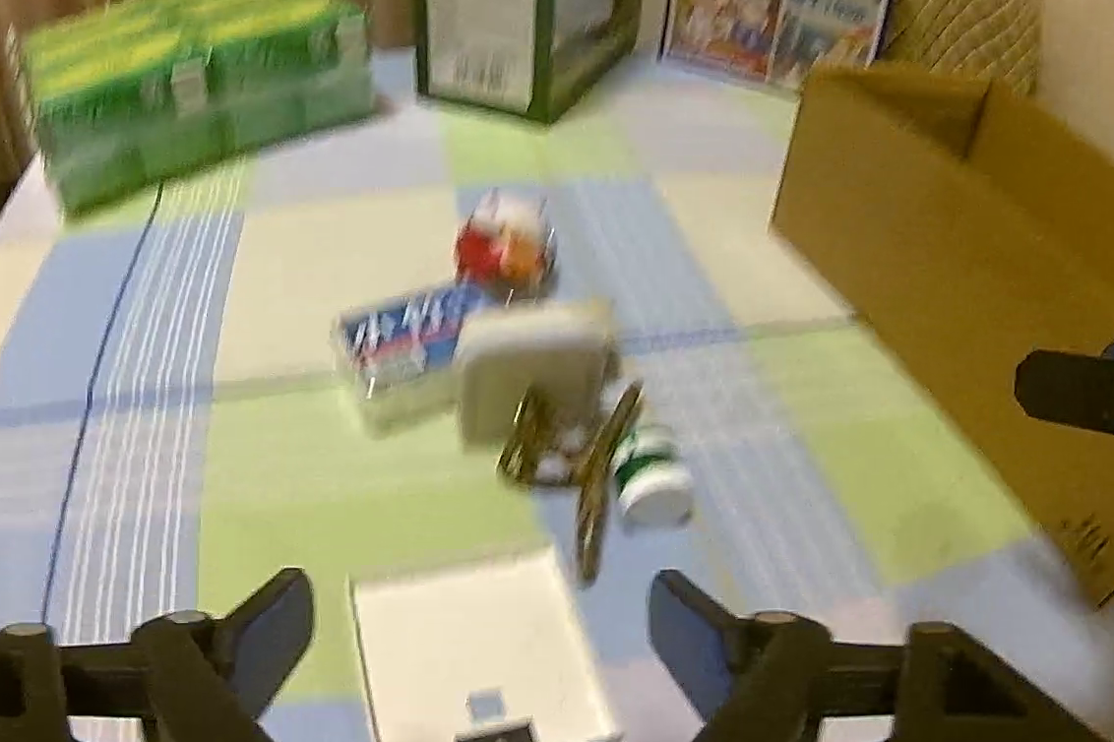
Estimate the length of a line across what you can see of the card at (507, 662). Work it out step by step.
Real span ≈ 8.7 cm
Endpoints: (367, 689), (590, 647)
Apparent span = √((590 − 367)² + (689 − 647)²) = 227 px
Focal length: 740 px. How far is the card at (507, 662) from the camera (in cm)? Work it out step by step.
Depth = focal length × real span ÷ apparent span = 740 × 8.7 ÷ 227 = 28.4 cm
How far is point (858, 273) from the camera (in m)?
0.41
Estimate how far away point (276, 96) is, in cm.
50.9
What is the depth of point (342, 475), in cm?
33.2
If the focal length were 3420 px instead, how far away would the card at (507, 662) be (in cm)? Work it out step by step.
Depth = focal length × real span ÷ apparent span = 3420 × 8.7 ÷ 227 = 131.1 cm
